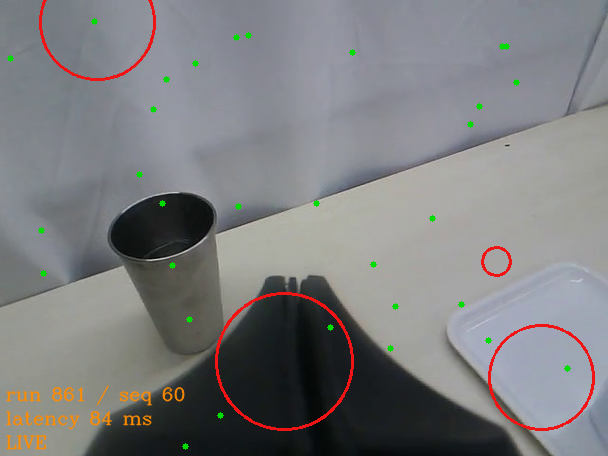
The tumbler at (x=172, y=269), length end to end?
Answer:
6.0 in
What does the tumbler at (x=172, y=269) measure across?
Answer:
3.0 in
